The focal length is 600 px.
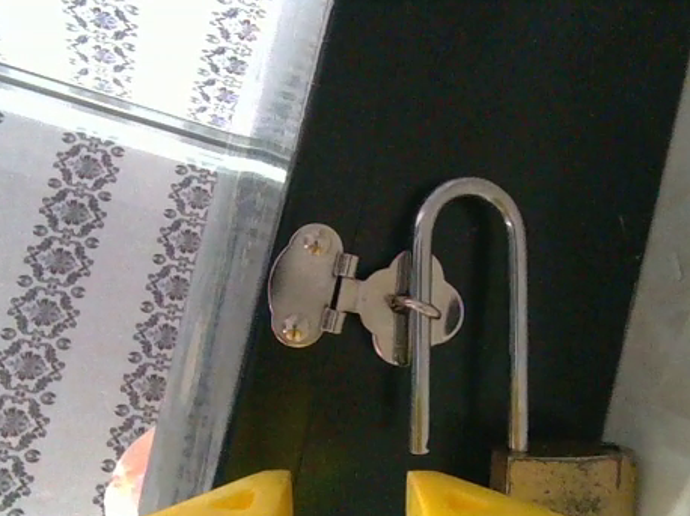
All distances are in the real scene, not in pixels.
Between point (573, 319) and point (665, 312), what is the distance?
0.063 ft

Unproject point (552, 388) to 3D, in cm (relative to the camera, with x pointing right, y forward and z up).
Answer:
(4.7, 13.2, -3.0)

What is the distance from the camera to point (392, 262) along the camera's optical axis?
11.3 cm

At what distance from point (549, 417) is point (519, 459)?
0.067 feet

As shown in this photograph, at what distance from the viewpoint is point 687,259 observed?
12.6cm

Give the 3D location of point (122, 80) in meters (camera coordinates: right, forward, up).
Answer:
(-0.249, 0.668, 0.199)

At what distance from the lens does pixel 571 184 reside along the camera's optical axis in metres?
0.131

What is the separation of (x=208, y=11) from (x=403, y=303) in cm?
50.4

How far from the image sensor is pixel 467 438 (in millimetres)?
121

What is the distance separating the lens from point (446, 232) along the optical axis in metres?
0.117

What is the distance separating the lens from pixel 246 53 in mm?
588

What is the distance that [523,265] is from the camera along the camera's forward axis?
0.390 ft

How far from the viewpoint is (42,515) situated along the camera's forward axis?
59.8cm

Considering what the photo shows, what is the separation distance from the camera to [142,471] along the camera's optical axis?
49.6 centimetres

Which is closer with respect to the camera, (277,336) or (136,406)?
(277,336)

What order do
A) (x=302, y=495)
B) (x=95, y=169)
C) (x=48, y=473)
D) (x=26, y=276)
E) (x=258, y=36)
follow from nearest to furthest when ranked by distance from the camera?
(x=302, y=495) < (x=258, y=36) < (x=48, y=473) < (x=26, y=276) < (x=95, y=169)

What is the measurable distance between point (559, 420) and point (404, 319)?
4.9 centimetres

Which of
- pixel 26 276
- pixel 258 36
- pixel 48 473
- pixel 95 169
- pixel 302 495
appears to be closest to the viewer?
pixel 302 495

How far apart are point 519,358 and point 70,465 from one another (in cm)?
62.8

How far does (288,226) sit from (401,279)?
0.024m

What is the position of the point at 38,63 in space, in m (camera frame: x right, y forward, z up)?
(-0.340, 0.659, 0.215)

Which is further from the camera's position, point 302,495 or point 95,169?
point 95,169

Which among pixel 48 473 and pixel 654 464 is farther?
pixel 48 473
